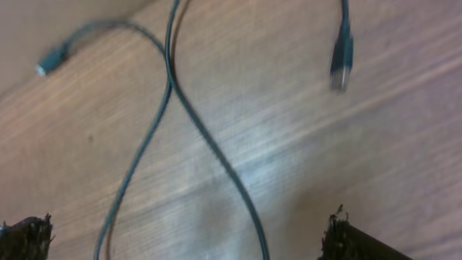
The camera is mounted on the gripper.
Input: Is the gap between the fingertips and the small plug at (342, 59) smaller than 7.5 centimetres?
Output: no
